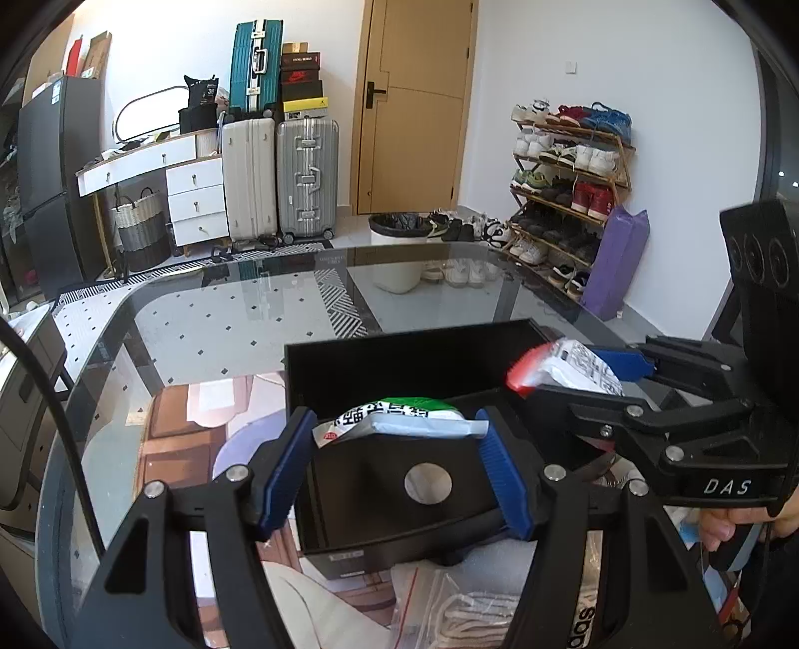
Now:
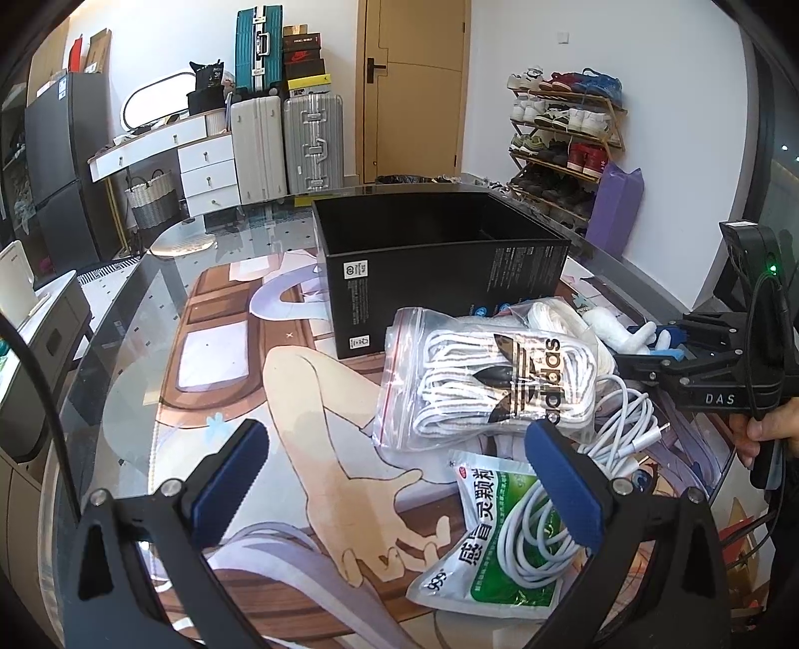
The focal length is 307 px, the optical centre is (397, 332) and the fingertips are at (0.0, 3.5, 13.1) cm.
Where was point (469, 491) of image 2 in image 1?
out of view
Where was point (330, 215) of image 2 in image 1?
[299, 361]
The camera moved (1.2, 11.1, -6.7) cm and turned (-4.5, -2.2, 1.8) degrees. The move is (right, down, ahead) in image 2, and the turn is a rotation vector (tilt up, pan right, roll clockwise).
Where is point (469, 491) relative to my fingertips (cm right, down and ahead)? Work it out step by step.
Match in image 1: out of view, so can't triangulate
Depth: about 11.9 cm
Right of the camera: about 3.1 cm
Down from the camera: about 7.0 cm
Offset = (right, down, depth) - fingertips = (3.1, 7.0, 11.9) - (0.0, 3.5, 13.1) = (3.1, 3.5, -1.2) cm
Is that point where the fingertips would close? no
